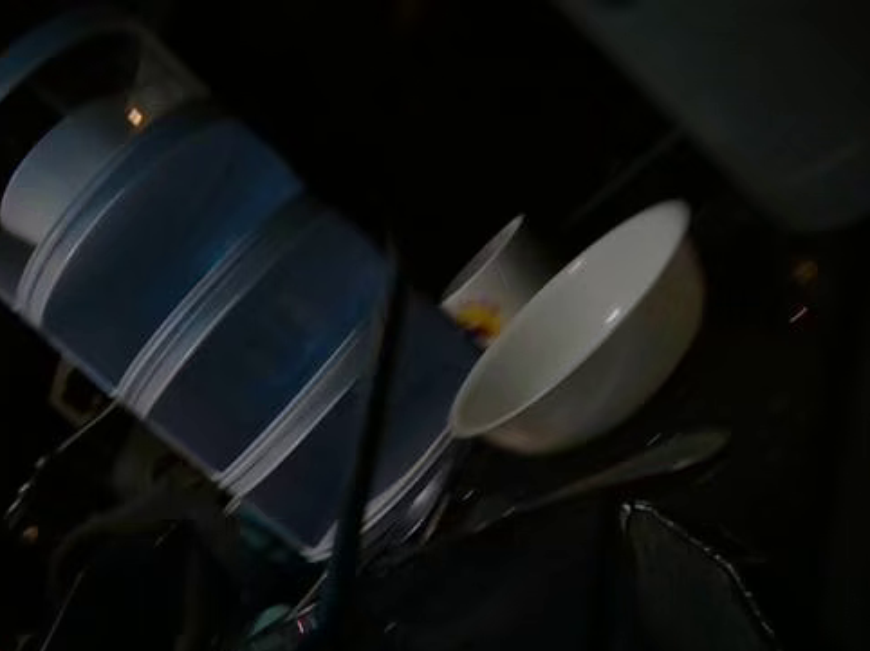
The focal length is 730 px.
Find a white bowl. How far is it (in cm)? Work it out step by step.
Location: (627, 314)
Edges: (496, 442), (691, 247)
Size in pixels = √((691 - 496)² + (442 - 247)²) = 276 px
Real size ≈ 12.8 cm
Distance = focal length · real size / size in pixels = 730 · 12.8 / 276 = 33.9 cm
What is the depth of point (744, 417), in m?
0.282
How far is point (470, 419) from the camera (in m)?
0.412
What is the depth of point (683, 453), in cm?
29.7
